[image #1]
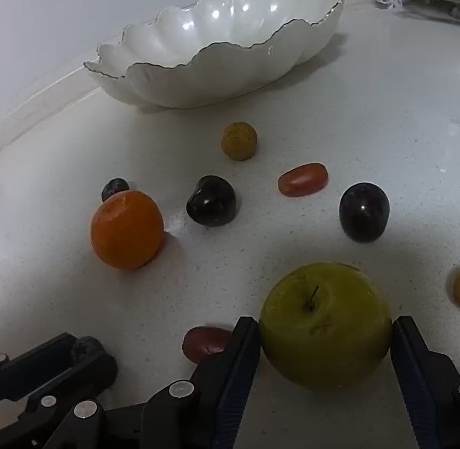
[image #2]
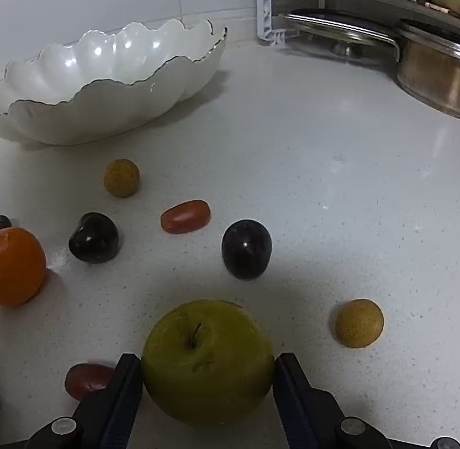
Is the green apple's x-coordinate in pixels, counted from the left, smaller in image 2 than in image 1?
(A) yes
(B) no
A

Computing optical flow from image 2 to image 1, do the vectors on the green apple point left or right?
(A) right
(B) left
A

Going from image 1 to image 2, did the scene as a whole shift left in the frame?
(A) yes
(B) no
A

